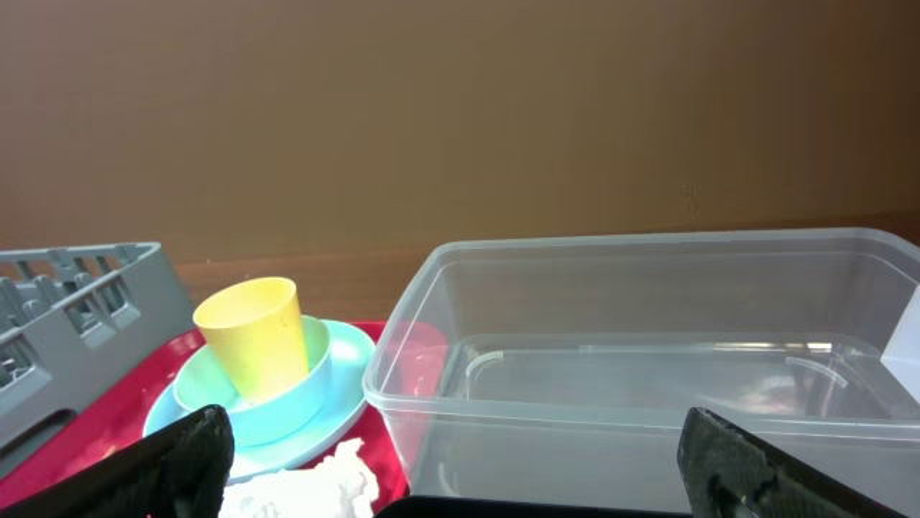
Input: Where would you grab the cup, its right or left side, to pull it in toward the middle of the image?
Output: right
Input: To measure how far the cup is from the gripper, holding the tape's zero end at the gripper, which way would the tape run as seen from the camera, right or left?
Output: left
